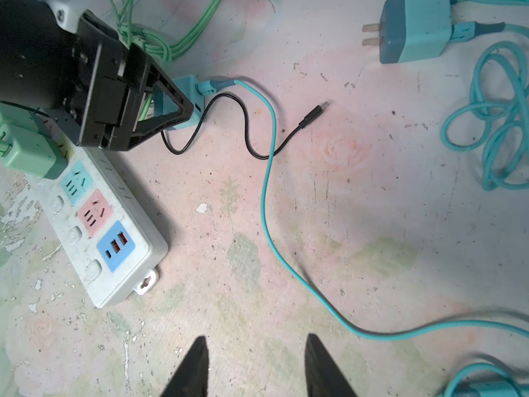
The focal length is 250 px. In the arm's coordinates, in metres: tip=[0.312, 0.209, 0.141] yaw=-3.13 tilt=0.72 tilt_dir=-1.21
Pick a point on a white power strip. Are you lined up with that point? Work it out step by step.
White power strip: at (114, 245)
Going straight down, the gripper lands at: (293, 298)
Offset right in the image ≈ -0.164 m
Offset up in the image ≈ 0.044 m
Image right, in the arm's axes = (cos(yaw), sin(yaw)) = (cos(-3.13), sin(-3.13)) = (-1.000, -0.012)
Image up, in the arm's axes = (-sin(yaw), cos(yaw)) = (0.012, -1.000)
Move = offset right * image right + offset up * image up = -0.164 * (-1.000, -0.012) + 0.044 * (0.012, -1.000) = (0.165, -0.042) m
New position = tip + move = (0.312, 0.209) + (0.165, -0.042) = (0.477, 0.167) m
Distance to move = sqrt(0.165^2 + (-0.042)^2) = 0.170 m
Lined up (within 0.02 m)? 0.170 >= 0.02, so no
